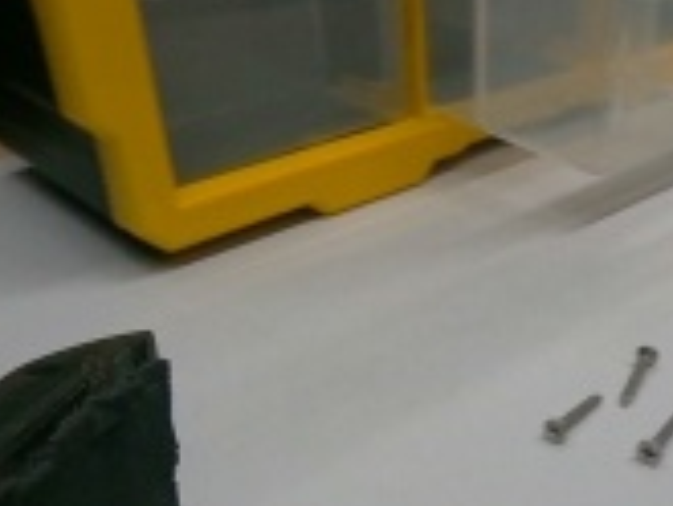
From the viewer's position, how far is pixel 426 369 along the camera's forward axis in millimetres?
257

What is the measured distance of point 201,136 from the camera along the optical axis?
0.336 meters

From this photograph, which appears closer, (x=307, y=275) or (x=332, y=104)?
(x=307, y=275)

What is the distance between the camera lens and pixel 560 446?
0.721 feet

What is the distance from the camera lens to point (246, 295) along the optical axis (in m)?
0.306

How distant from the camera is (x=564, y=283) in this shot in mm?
298

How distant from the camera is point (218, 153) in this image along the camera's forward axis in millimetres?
342

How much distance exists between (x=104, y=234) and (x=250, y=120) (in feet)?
0.233

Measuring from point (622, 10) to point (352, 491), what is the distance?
18.3 centimetres

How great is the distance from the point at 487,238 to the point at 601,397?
0.356ft

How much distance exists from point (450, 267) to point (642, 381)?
0.093m

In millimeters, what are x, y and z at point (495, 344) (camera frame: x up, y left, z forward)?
(-28, -49, 266)

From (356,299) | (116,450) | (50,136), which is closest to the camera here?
(116,450)

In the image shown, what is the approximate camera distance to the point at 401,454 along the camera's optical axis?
0.224 meters

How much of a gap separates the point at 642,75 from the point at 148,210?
0.583ft

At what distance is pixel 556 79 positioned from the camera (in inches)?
12.81

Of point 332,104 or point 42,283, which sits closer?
point 42,283

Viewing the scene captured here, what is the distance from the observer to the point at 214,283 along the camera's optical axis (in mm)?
316

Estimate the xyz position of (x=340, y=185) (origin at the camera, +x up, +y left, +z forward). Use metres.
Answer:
(0.026, -0.003, 0.361)

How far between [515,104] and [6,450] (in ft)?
0.987

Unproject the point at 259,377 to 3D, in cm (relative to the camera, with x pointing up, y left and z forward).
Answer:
(-3.6, 2.1, 26.2)

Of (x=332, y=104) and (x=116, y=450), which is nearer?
(x=116, y=450)

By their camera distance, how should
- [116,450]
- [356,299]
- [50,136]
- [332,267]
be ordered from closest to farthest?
[116,450] → [356,299] → [332,267] → [50,136]
